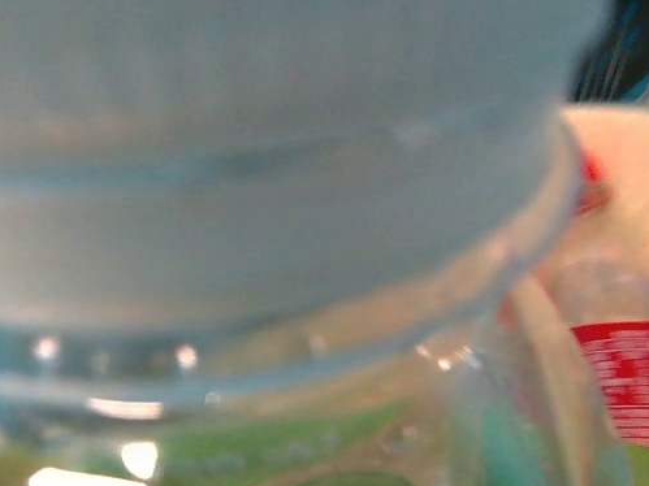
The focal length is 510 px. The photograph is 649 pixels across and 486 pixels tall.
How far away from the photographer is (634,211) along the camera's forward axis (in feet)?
0.73

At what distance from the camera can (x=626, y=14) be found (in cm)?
43.1

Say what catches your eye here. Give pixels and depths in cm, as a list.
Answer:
- red-labelled bottle [640,386]: 14.3 cm

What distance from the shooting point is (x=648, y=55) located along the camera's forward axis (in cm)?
52.6

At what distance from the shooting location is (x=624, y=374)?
0.15 metres

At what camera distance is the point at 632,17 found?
1.453 feet

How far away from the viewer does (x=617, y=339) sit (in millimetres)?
151
